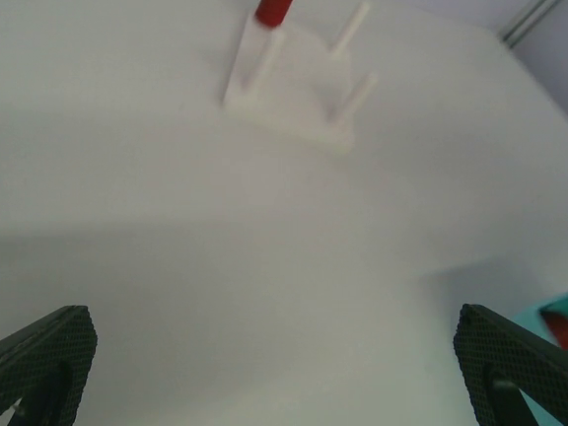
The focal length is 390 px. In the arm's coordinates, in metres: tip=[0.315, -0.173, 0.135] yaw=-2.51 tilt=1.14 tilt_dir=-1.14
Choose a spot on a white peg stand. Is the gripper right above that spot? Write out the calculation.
White peg stand: pixel (290, 85)
Spot straight below the gripper: (168, 410)
Error right in the image ≈ 0.067 m
Error up in the image ≈ 0.259 m
Image right, in the arm's axes = (cos(yaw), sin(yaw)) = (cos(-2.51), sin(-2.51)) = (-0.807, -0.590)
Image up, in the arm's axes = (-sin(yaw), cos(yaw)) = (0.590, -0.807)
Move = error right × image right + error up × image up = 0.067 × (-0.807, -0.590) + 0.259 × (0.590, -0.807) = (0.099, -0.249) m
Goal = tip + move = (0.315, -0.173) + (0.099, -0.249) = (0.414, -0.422) m
Distance to move = √(0.099² + (-0.249)²) = 0.268 m
Lined up (within 0.02 m)? 0.268 ≥ 0.02, so no
